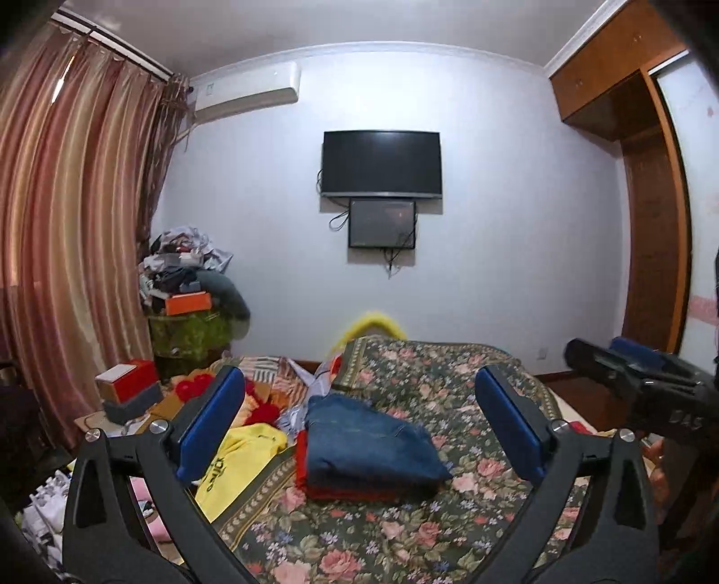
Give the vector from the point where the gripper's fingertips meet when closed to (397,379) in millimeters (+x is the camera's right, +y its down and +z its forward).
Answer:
(114, 233, 664)

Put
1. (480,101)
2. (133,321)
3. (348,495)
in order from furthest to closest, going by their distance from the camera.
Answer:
(480,101) → (133,321) → (348,495)

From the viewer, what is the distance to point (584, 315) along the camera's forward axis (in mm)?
1587

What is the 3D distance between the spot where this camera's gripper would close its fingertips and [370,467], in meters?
0.347

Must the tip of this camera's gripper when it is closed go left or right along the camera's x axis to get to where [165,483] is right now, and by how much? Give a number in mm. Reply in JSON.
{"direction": "left", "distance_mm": 52}

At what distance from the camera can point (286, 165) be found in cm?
159.1

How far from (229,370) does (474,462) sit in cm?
53.2

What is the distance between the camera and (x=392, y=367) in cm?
83.4

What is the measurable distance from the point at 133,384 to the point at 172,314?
0.606 meters

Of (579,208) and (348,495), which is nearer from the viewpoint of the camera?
(348,495)

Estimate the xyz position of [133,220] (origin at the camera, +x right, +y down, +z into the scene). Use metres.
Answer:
(-1.451, -0.445, 1.286)

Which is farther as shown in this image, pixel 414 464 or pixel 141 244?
pixel 141 244

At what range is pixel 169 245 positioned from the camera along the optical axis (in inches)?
56.79

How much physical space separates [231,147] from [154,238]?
35.12 inches

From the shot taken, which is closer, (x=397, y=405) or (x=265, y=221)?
(x=397, y=405)

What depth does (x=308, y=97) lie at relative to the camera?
4.948 ft

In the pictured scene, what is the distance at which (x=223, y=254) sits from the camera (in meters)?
1.679

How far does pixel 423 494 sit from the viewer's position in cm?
39.0

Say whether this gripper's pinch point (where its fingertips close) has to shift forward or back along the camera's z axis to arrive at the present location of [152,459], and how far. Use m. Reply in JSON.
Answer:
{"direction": "back", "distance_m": 0.077}

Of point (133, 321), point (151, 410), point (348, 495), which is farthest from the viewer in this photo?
point (133, 321)

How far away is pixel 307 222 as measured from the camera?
164.0 centimetres

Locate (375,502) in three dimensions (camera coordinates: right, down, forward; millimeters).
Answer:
(27, 382, 387)

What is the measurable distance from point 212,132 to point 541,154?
7.772 ft

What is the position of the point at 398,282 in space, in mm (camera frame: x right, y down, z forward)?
(236, -45, 1656)

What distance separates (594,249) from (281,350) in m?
2.428

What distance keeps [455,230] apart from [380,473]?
148.3 centimetres

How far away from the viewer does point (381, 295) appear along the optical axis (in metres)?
1.676
